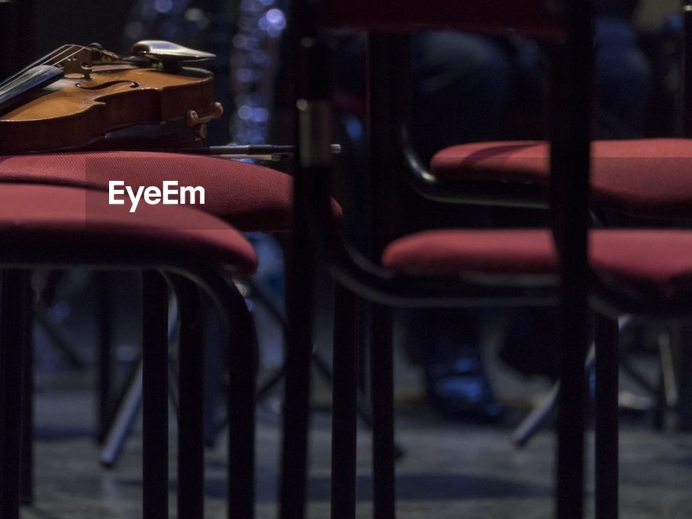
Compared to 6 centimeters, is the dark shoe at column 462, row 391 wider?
yes
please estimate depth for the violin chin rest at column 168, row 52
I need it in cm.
I'd say 225 centimeters.
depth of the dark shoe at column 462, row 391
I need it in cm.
Its depth is about 352 centimeters.
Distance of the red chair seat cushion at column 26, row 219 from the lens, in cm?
Somewhere near 177 centimeters.
